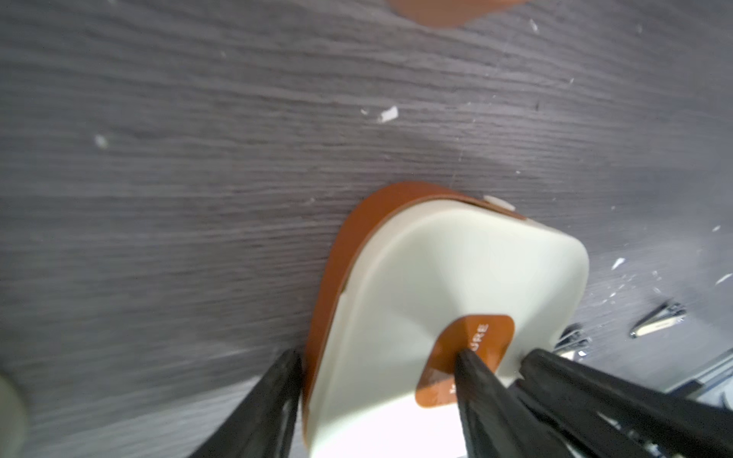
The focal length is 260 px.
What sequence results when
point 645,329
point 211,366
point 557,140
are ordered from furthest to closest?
point 645,329, point 557,140, point 211,366

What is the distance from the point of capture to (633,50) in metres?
0.106

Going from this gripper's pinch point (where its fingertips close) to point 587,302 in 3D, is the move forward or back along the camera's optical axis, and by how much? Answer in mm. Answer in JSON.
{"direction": "forward", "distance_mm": 72}

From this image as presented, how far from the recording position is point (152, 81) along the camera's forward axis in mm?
57

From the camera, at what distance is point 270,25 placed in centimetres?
6.1

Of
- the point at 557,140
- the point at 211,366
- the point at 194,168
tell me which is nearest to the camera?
the point at 194,168

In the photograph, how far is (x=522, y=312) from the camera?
0.093m

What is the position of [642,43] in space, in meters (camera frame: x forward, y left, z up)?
(0.107, -0.113, 0.070)

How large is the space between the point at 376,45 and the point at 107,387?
0.121 meters

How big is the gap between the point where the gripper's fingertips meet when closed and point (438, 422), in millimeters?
34

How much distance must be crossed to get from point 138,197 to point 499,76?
111 mm

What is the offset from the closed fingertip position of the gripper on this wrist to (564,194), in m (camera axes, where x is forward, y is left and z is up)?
(0.026, -0.091, 0.062)

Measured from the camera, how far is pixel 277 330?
0.090 meters

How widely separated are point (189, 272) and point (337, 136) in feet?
0.184

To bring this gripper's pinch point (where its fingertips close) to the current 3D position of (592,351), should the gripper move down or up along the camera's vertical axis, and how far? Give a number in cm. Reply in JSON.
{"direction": "down", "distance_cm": 4.5}

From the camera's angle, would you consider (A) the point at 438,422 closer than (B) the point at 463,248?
No

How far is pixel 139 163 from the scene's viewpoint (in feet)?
0.199

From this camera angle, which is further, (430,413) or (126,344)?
(430,413)

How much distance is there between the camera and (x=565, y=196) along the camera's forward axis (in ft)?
0.400

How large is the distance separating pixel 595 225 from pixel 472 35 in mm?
124

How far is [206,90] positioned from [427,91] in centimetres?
6.0

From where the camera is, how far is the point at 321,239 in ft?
0.278

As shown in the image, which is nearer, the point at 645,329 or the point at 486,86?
the point at 486,86

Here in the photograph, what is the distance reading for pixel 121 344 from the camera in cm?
7.3

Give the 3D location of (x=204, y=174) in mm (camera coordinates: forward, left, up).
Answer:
(66, 43, 11)

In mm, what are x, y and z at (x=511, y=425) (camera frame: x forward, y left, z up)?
(60, -33, -45)

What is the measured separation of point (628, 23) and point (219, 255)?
0.554 ft
